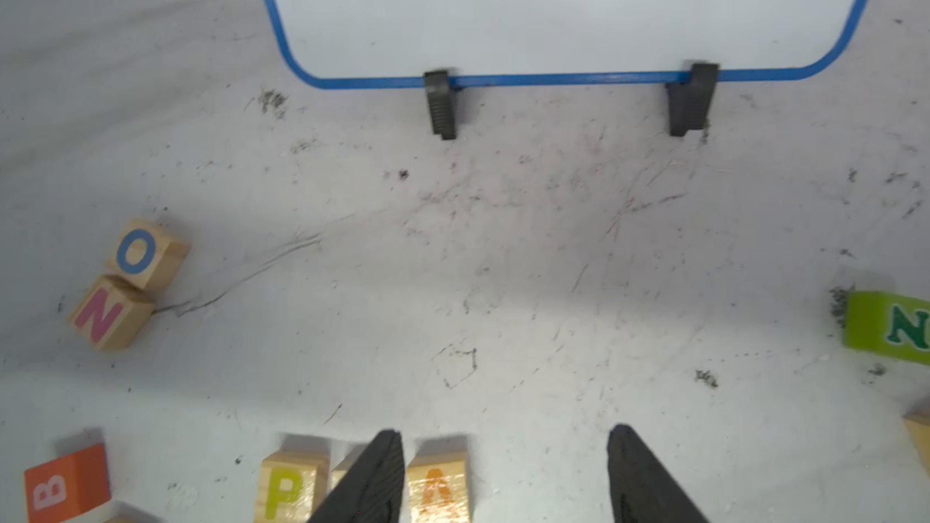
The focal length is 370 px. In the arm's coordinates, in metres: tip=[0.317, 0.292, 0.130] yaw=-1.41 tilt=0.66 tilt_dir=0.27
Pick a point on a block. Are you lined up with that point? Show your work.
Block: at (66, 485)
Spot straight below the gripper: (520, 377)
Gap right in the image ~ -0.237 m
Gap up in the image ~ -0.053 m
Image right, in the arm's axes = (cos(yaw), sin(yaw)) = (cos(-1.41), sin(-1.41)) = (0.160, -0.987)
Image up, in the arm's axes = (-sin(yaw), cos(yaw)) = (0.987, 0.160)
Move = gap right * image right + gap up * image up = -0.237 * (0.160, -0.987) + (-0.053) * (0.987, 0.160) = (-0.090, 0.225) m
Goal = tip + move = (0.317, 0.292) + (-0.090, 0.225) = (0.227, 0.517) m
Distance to move = sqrt((-0.090)**2 + 0.225**2) = 0.242 m
Lined up (within 0.02 m)? 0.242 >= 0.02, so no
